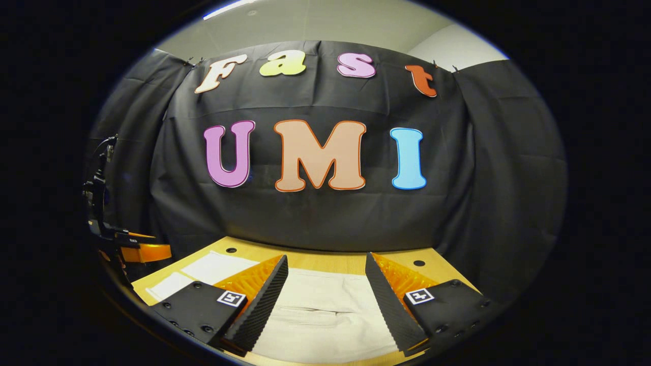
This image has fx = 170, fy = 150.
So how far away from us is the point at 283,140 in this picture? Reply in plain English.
Relative to the camera, the point at 283,140 sits at a depth of 56.4 centimeters.
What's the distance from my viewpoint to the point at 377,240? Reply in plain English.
From where the picture was taken, the point at 377,240 is about 62.2 centimeters away.
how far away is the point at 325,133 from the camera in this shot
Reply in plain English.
As far as I can tell, the point at 325,133 is 57.6 centimeters from the camera.
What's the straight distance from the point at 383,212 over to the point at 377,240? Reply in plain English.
Measured point to point, the point at 383,212 and the point at 377,240 are 14.1 centimeters apart.
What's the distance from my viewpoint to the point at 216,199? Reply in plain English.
The estimated depth of the point at 216,199 from the camera is 60.7 centimeters.
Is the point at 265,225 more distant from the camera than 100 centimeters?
no
